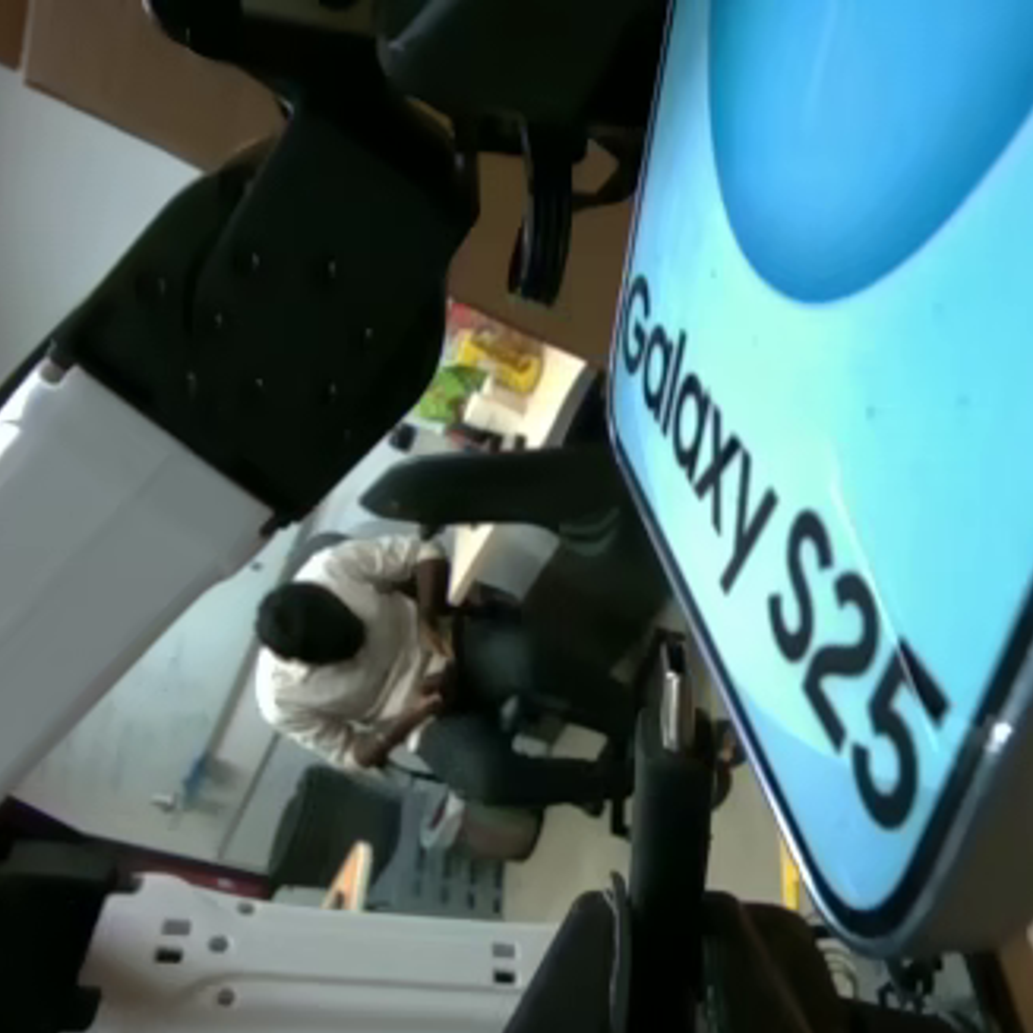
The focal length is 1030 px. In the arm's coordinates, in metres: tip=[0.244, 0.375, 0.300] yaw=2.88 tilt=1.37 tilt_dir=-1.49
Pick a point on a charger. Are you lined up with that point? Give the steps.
Charger: at (668, 835)
Going straight down, the gripper lands: right of the picture
Gap right in the picture ≈ 0.013 m (as if seen from straight overhead; perspective puts the point's pixel left of the landing spot)
Gap up in the picture ≈ 0.003 m
Picture right, in the arm's axes = (cos(yaw), sin(yaw)) = (cos(2.88), sin(2.88)) = (-0.966, 0.259)
Picture up, in the arm's axes = (-sin(yaw), cos(yaw)) = (-0.259, -0.966)
Move = gap right × picture right + gap up × picture up = 0.013 × (-0.966, 0.259) + 0.003 × (-0.259, -0.966) = (-0.013, 0.000) m
Goal = tip + move = (0.244, 0.375) + (-0.013, 0.000) = (0.231, 0.375) m
Length of the move = √((-0.013)² + 0.000²) = 0.013 m
Lined up (within 0.02 m)? 0.013 < 0.02, so yes
